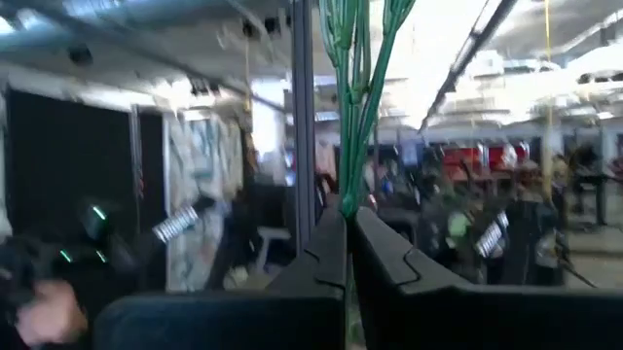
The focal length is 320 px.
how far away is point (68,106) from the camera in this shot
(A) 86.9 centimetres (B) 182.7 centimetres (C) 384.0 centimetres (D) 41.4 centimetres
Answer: (B) 182.7 centimetres
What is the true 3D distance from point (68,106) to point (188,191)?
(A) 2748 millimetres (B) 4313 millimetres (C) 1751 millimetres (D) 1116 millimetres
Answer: (D) 1116 millimetres
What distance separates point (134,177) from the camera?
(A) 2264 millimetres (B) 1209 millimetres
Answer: (A) 2264 millimetres
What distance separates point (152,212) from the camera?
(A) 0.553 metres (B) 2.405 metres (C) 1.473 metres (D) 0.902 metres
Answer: (B) 2.405 metres
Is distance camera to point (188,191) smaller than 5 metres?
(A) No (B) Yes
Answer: (B) Yes
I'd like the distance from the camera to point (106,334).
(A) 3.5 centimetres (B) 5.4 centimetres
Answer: (A) 3.5 centimetres
